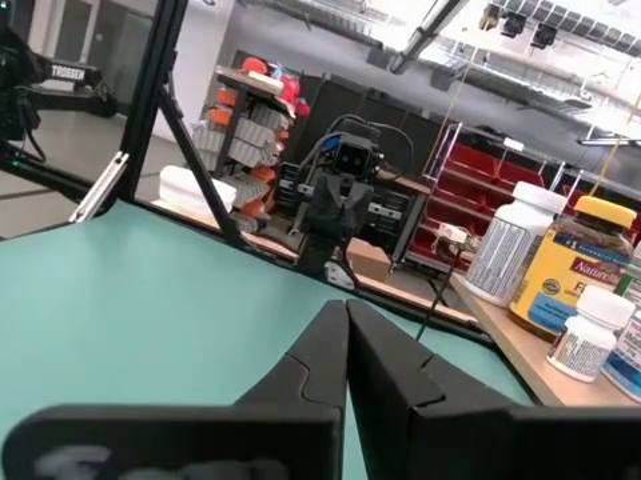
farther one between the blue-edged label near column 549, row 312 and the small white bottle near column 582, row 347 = blue-edged label
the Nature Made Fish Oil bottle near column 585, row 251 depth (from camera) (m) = 0.378
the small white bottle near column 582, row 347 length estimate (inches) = 2.7
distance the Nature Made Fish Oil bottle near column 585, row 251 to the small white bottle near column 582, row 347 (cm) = 9.9
